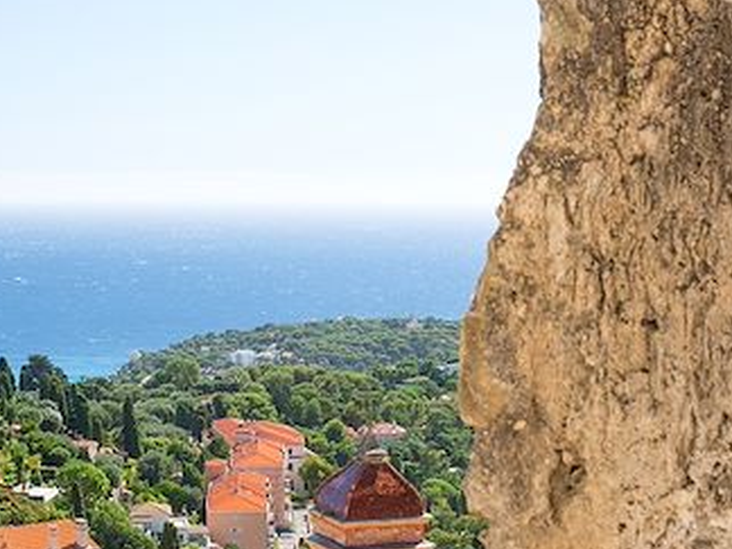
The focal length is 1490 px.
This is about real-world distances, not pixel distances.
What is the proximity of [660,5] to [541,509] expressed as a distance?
1160 millimetres

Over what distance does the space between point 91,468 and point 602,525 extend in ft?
112

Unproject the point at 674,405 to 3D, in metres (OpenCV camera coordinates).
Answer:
(0.64, 0.27, 3.14)

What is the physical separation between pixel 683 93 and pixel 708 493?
83cm

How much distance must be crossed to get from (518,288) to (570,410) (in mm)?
316

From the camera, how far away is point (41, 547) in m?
26.2

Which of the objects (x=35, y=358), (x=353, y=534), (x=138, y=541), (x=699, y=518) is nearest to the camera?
(x=699, y=518)

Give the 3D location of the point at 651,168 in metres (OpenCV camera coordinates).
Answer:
(0.60, -0.22, 3.20)

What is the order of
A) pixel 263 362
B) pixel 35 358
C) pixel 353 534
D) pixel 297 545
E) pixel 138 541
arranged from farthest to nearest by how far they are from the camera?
pixel 263 362, pixel 35 358, pixel 297 545, pixel 138 541, pixel 353 534

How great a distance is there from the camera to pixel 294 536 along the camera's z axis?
140ft

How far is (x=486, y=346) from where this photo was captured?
11.7 ft

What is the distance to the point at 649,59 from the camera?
3238 millimetres

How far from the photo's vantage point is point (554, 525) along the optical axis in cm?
343

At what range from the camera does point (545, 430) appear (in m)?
3.44

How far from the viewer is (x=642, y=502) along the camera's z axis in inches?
126

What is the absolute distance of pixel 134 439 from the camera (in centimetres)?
4547

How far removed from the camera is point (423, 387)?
5809cm

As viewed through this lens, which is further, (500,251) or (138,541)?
(138,541)

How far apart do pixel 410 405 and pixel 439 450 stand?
896 centimetres

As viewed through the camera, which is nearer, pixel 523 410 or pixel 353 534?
pixel 523 410

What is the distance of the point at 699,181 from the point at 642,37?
37cm

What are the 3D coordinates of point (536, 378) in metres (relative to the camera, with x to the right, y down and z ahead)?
(0.39, 0.24, 3.45)

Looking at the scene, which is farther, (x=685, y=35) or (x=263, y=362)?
(x=263, y=362)
